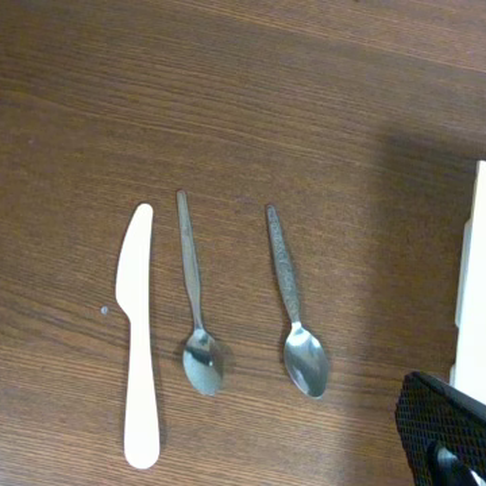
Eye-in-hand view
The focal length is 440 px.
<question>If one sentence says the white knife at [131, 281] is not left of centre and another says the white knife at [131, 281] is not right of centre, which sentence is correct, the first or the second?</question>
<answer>the second</answer>
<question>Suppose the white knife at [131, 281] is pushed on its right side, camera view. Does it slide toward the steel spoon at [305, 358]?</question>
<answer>no</answer>
